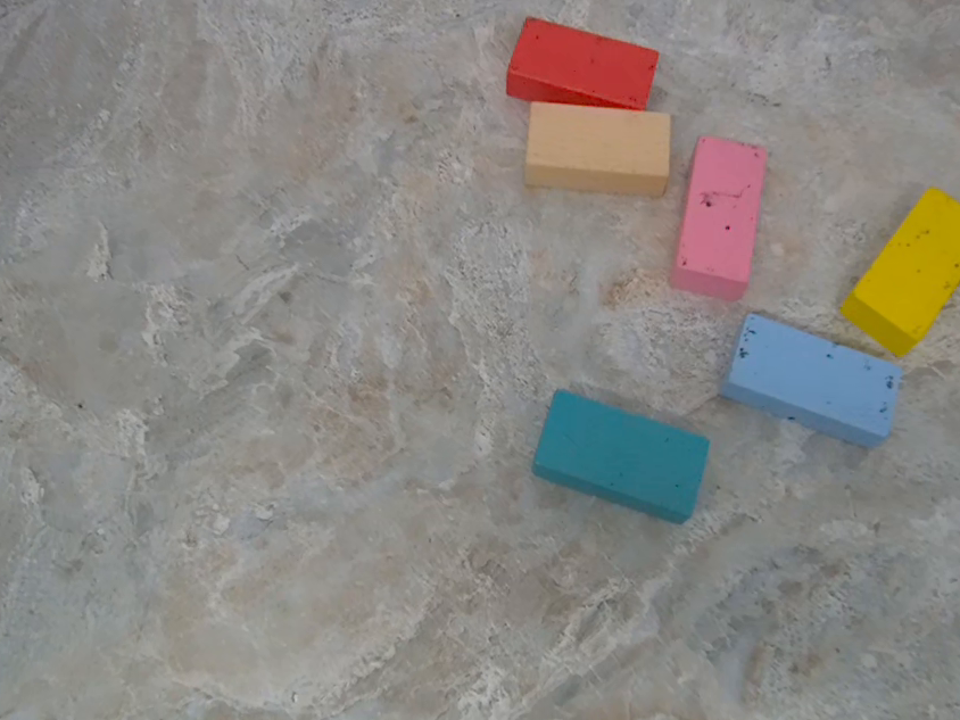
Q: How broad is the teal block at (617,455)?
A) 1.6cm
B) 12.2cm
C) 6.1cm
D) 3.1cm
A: D
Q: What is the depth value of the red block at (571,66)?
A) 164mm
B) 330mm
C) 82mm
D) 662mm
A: B
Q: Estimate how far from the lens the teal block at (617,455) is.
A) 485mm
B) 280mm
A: B
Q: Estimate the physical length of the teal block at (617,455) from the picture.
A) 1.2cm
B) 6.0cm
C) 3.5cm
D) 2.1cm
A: B
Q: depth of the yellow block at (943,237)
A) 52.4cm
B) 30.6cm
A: B
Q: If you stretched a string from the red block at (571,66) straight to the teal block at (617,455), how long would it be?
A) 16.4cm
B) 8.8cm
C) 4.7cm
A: A
